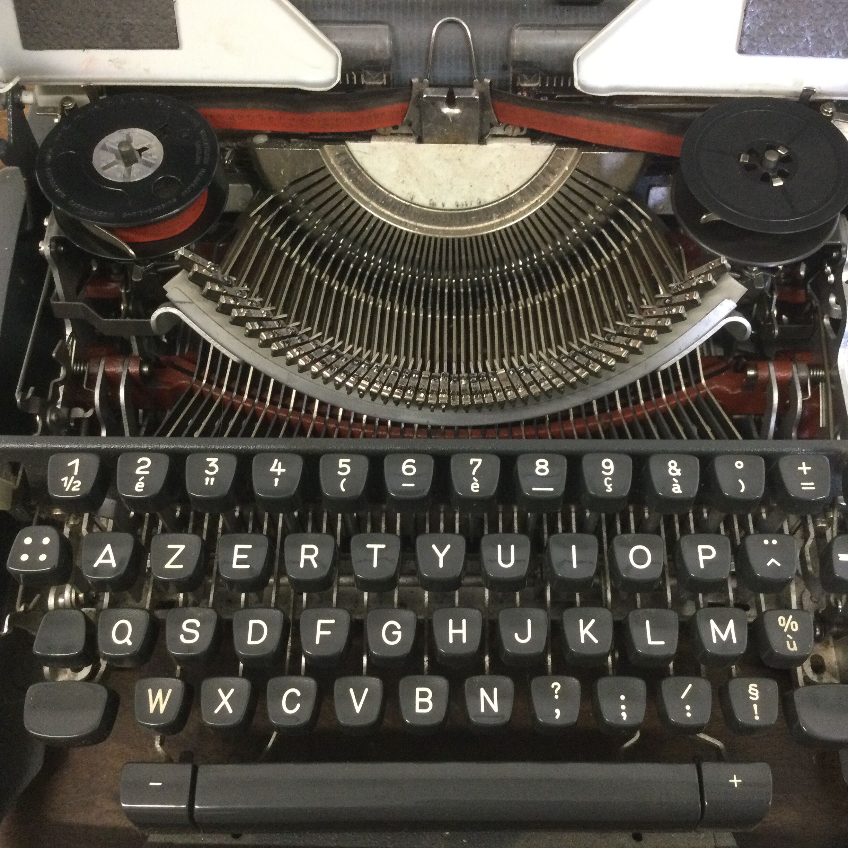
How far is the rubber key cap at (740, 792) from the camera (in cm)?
29.3
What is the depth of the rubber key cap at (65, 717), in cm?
29.3
